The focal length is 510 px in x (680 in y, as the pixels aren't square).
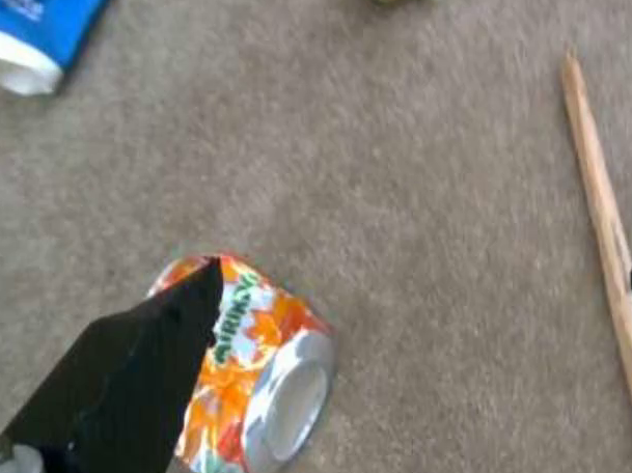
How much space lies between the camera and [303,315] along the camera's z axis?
0.281 meters

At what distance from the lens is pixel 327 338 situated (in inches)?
11.29

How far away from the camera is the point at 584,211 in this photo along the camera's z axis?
11.61 inches

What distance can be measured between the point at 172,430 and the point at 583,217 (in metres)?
0.276

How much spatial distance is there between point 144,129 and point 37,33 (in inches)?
3.97

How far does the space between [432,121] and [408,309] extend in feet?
0.335

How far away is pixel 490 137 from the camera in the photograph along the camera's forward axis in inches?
12.83

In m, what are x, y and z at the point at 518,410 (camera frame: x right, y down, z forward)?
(0.114, 0.074, 0.268)

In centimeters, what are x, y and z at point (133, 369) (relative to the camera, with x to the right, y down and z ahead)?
(-3.0, 1.7, 8.8)

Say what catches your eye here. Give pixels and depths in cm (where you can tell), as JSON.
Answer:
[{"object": "crushed orange can", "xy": [252, 376], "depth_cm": 25.8}, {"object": "wooden stick", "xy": [621, 301]}]

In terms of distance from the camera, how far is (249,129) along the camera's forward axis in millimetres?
373

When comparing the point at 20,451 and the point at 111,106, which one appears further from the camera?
the point at 111,106

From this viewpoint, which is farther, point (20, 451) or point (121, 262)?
point (121, 262)

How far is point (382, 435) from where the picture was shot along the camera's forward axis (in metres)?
0.281

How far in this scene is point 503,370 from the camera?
27.7 centimetres

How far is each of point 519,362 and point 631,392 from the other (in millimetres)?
62

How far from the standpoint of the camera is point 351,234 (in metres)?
0.327

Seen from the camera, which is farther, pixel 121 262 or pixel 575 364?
pixel 121 262
